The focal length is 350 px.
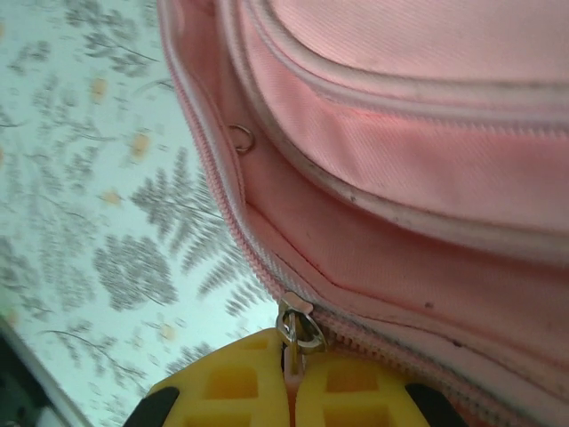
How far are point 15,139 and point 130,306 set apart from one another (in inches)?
7.04

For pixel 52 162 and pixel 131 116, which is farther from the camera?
pixel 52 162

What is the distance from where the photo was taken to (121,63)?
0.233 m

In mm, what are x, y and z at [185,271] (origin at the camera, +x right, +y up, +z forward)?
(-62, -35, 211)

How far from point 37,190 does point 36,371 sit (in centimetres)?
14.3

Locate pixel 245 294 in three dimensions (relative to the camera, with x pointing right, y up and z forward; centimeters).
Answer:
(-2.3, -4.5, 19.3)

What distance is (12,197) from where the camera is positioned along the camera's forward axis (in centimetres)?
28.3

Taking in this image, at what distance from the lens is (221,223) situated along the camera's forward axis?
19.9 cm

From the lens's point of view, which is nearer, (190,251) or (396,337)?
(396,337)

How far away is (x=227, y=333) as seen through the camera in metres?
0.198

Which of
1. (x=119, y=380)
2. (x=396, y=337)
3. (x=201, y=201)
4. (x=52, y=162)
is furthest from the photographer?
(x=52, y=162)

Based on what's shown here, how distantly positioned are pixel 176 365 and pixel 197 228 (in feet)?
0.285

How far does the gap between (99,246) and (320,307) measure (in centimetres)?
21.0

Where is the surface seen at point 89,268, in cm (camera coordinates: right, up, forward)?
(-14.1, -3.9, 24.6)

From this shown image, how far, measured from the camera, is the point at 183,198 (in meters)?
0.211

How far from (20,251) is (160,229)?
152 millimetres

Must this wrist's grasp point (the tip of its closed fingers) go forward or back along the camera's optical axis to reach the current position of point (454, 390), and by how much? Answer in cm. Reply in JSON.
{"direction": "back", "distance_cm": 2.1}

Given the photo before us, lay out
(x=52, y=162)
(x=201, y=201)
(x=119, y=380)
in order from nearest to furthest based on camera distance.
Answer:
(x=201, y=201) < (x=119, y=380) < (x=52, y=162)

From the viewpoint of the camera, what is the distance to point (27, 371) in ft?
0.904

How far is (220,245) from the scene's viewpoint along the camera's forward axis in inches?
7.88

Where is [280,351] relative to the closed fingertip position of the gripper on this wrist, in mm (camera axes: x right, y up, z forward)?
(-3, 4, -15)

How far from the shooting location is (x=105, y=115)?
239 mm

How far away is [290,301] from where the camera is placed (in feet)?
0.289

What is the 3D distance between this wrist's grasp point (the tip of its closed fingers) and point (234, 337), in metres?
0.114

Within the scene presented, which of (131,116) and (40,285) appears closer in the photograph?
(131,116)

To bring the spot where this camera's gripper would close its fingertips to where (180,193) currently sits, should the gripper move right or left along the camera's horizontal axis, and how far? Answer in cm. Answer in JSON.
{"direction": "left", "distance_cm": 6.6}
